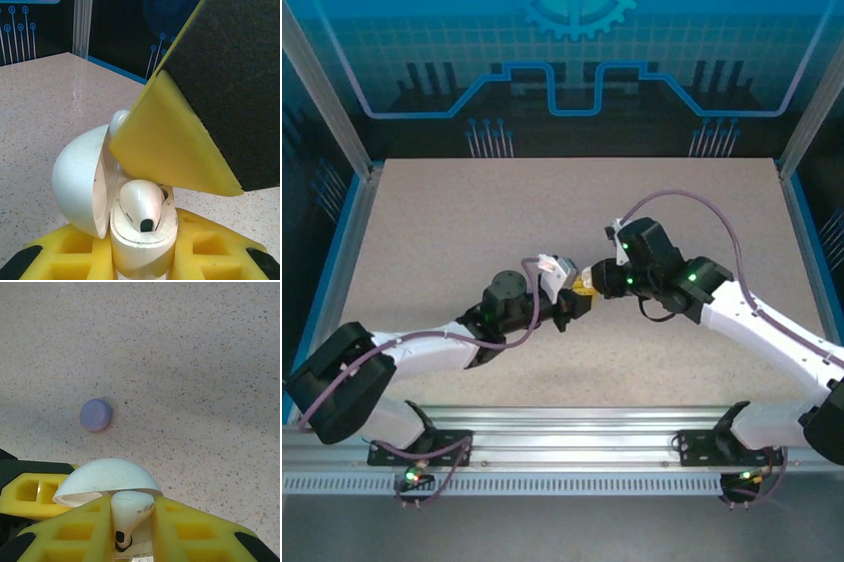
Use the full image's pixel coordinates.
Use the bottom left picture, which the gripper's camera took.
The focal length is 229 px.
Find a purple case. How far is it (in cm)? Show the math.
Location: (95, 415)
Edges: (84, 403), (107, 426)
Span in pixels = sqrt((107 - 84)^2 + (426 - 403)^2) = 33 px
Real span ≈ 5.0 cm
Distance = focal length * real span / span in pixels = 229 * 5.0 / 33 = 34.7 cm
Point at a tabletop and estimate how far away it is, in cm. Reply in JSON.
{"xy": [204, 369], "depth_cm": 30.9}
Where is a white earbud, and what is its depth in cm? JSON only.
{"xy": [130, 508], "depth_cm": 7.9}
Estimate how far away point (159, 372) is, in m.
0.333
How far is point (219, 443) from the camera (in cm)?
27.9
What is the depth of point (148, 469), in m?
0.304
